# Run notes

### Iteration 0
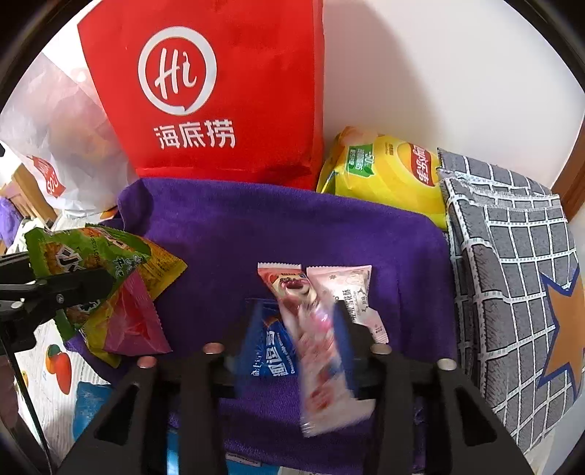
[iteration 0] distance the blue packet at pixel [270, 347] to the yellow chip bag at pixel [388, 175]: 7.1 inches

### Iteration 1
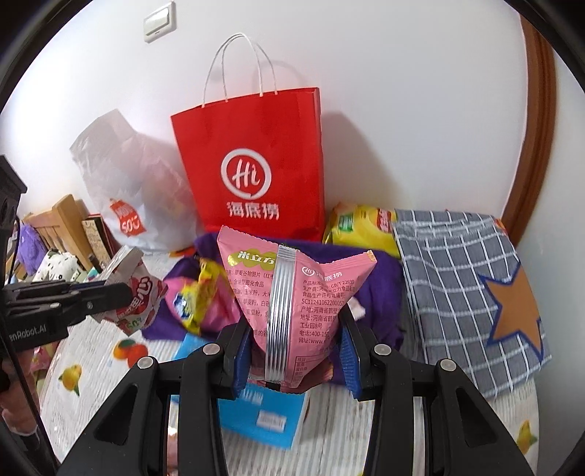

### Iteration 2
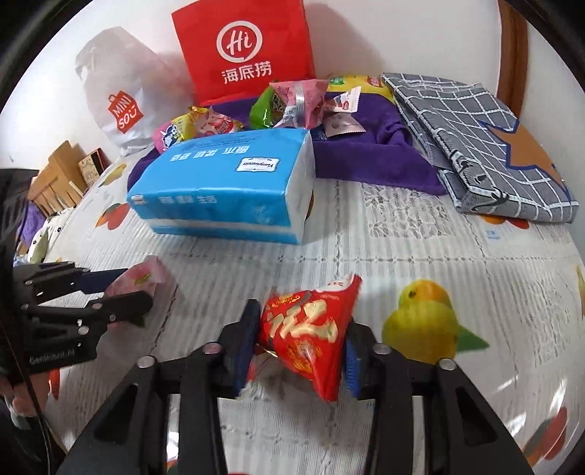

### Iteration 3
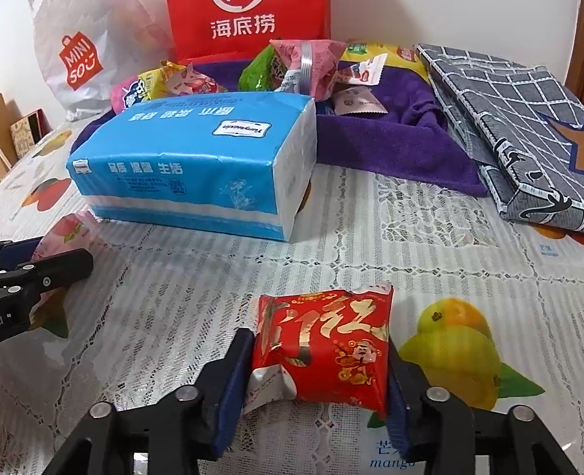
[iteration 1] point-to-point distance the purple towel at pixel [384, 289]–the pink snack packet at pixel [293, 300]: 9.6 inches
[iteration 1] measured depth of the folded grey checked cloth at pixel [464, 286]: 11.1 inches
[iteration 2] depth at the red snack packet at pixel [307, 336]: 3.3 inches
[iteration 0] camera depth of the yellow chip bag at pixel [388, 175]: 7.7 inches
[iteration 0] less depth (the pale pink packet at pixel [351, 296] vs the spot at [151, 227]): the pale pink packet at pixel [351, 296]
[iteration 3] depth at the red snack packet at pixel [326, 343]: 3.4 inches
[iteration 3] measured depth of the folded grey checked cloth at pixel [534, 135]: 8.7 inches
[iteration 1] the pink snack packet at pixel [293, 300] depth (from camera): 3.5 inches
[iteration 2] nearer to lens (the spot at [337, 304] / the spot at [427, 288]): the spot at [337, 304]
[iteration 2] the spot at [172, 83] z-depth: 12.2 inches
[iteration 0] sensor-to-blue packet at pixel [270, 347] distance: 5.4 inches
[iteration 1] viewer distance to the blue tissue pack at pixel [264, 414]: 6.4 inches
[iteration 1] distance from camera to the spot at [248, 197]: 13.7 inches
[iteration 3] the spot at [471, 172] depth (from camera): 7.4 inches
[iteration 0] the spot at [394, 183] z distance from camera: 7.7 inches
